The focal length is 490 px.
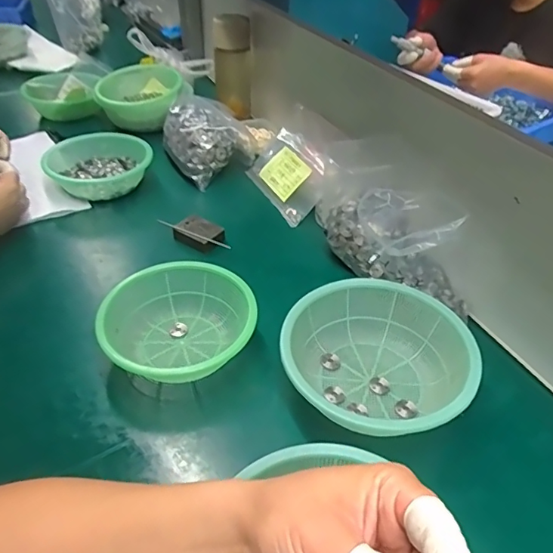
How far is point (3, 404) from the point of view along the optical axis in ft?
1.702

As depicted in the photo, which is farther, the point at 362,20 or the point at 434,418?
the point at 362,20

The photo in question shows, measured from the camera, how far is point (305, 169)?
2.558ft

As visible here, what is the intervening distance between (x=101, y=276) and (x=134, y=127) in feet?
1.582

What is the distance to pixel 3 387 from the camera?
53.3 centimetres

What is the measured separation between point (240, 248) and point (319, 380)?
26.6cm

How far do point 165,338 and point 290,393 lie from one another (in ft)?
0.515

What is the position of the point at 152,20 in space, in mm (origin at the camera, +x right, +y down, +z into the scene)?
(-364, -751, 1444)

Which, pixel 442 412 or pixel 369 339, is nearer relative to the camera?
pixel 442 412

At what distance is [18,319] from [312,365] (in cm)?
35.3

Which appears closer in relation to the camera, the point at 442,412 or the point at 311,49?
the point at 442,412

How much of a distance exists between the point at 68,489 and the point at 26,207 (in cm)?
51.7

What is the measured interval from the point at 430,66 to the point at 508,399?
0.790m

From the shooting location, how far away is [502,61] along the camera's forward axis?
0.957 metres

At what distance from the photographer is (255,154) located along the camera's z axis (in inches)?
34.93

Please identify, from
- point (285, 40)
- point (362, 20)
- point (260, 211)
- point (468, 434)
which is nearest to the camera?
point (468, 434)

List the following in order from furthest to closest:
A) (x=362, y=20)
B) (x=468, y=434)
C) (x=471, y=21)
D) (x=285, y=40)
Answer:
(x=471, y=21), (x=362, y=20), (x=285, y=40), (x=468, y=434)

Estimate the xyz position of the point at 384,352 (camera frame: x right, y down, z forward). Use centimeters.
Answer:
(12.2, 8.6, 55.8)

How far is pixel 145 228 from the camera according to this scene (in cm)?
76.1

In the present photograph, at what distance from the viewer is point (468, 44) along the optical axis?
1212mm

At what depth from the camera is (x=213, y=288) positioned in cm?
59.7

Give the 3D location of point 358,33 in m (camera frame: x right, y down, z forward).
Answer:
(0.178, -0.526, 1.069)

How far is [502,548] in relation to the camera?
0.404 metres
